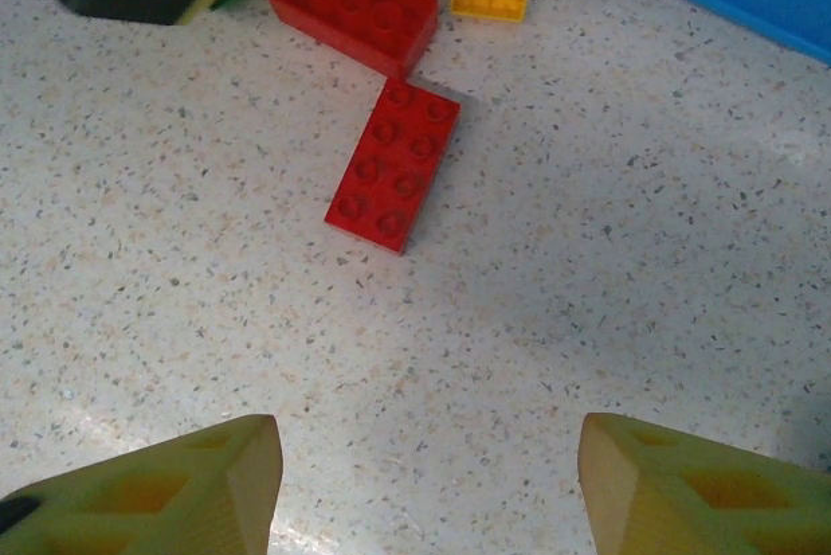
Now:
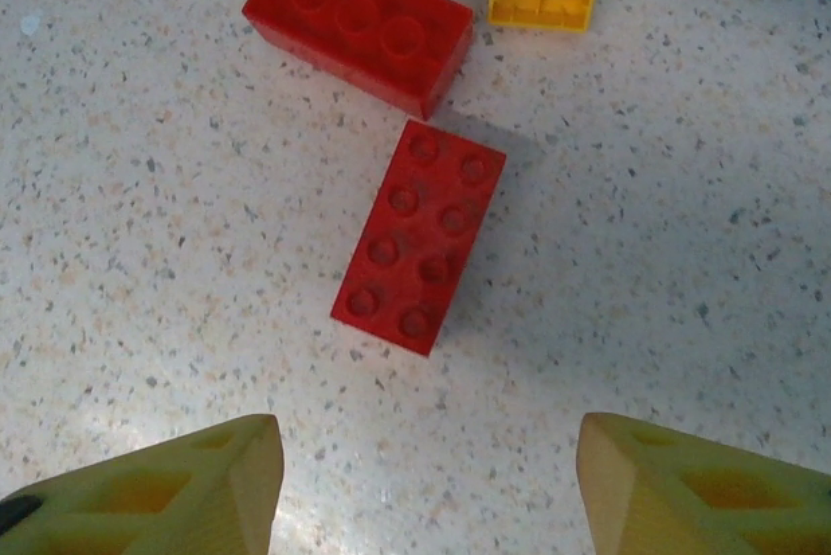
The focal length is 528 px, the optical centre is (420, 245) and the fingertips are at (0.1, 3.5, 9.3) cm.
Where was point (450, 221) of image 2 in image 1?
[418, 149]
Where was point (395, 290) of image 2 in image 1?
[375, 200]
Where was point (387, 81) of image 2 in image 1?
[372, 48]
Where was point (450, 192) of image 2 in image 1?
[418, 128]
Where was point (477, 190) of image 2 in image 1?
[439, 127]
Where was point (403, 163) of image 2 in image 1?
[383, 107]
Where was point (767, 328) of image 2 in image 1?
[653, 242]
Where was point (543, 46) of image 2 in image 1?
[491, 33]
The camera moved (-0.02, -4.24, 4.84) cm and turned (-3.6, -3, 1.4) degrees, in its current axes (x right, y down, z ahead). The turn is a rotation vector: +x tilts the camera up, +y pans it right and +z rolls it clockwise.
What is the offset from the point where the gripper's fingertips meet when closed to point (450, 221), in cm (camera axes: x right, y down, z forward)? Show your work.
In image 1: (418, 149)
Lens distortion: small
Without the rotation = (418, 149) rotated by (3.6, 3, -1.4) degrees = (443, 114)
Parallax in y = 114 - 221 = -107 px
Pixels from centre = 114 - 245 = -131 px
Depth = (focal length * move down - pixels from centre * move ahead) / parallax = (528 * (-4.24) - (-131) * 4.84) / (-107) = (-2238.72 - (-634.04)) / (-107) = -1604.68 / (-107) = 15.0 cm
Right of the camera = (x - centre x) * depth / focal length = (450 - 420) * 15.0 / 528 = 0.9 cm
Down from the camera = (y - centre y) * depth / focal length = (221 - 245) * 15.0 / 528 = -0.7 cm
From the fingertips = (right, down, depth) - fingertips = (0.9, -0.7, 15.0) - (0.1, 3.5, 9.3) = (0.8, -4.2, 5.7) cm
Is that point where the fingertips would close? no
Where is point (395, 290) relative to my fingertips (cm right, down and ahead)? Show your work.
In image 1: (375, 200)
Lens distortion: small
Without the rotation = (375, 200) rotated by (3.6, 3, -1.4) degrees = (401, 167)
Parallax in y = 167 - 290 = -123 px
Pixels from centre = 167 - 245 = -78 px
Depth = (focal length * move down - pixels from centre * move ahead) / parallax = (528 * (-4.24) - (-78) * 4.84) / (-123) = (-2238.72 - (-377.52)) / (-123) = -1861.2 / (-123) = 15.1 cm
Right of the camera = (x - centre x) * depth / focal length = (395 - 420) * 15.1 / 528 = -0.7 cm
Down from the camera = (y - centre y) * depth / focal length = (290 - 245) * 15.1 / 528 = 1.3 cm
From the fingertips = (right, down, depth) - fingertips = (-0.7, 1.3, 15.1) - (0.1, 3.5, 9.3) = (-0.8, -2.2, 5.8) cm
Is that point where the fingertips would close? no
